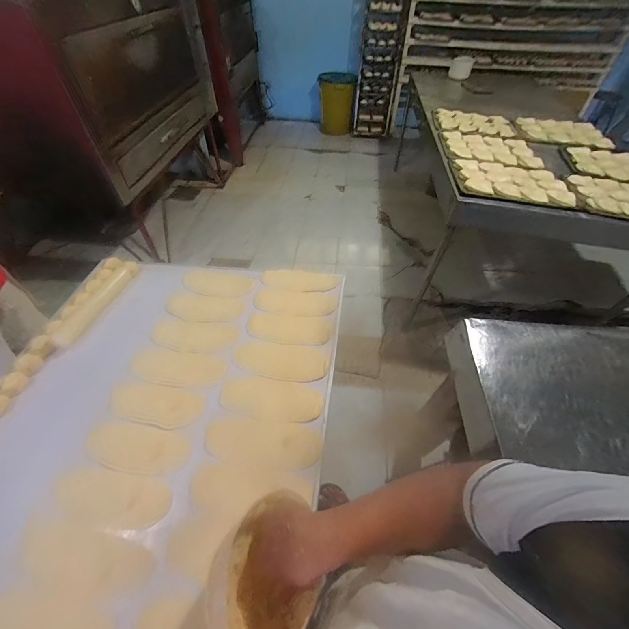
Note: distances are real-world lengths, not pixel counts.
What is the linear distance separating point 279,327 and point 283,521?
479 mm

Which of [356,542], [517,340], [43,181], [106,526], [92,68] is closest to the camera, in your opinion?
[356,542]

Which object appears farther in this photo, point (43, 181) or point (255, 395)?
point (43, 181)

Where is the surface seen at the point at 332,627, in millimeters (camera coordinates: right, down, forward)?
(22, 368, 358)

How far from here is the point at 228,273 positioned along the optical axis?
947mm

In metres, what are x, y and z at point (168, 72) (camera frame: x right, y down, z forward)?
(-0.912, -1.516, 1.905)

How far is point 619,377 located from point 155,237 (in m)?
2.245

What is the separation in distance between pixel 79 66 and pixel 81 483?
1.849 meters

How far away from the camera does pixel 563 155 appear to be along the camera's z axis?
1.460m

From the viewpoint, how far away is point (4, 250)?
200.0 cm

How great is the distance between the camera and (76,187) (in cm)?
201.6

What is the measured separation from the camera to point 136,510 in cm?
57.2

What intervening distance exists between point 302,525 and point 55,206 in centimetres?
258.6

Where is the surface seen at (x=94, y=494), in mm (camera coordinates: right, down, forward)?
(-428, 349, 592)

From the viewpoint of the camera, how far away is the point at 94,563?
0.536 m

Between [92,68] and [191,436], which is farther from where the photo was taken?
[92,68]

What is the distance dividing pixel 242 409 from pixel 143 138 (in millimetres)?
1850

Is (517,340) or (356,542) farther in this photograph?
(517,340)

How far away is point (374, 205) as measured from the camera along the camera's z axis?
2656 mm

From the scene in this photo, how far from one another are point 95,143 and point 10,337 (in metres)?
0.972

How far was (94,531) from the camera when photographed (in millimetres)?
559

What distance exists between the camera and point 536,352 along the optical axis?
2.610 ft

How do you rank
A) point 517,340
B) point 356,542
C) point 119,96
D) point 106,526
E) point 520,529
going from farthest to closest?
point 119,96 > point 517,340 > point 106,526 > point 356,542 > point 520,529
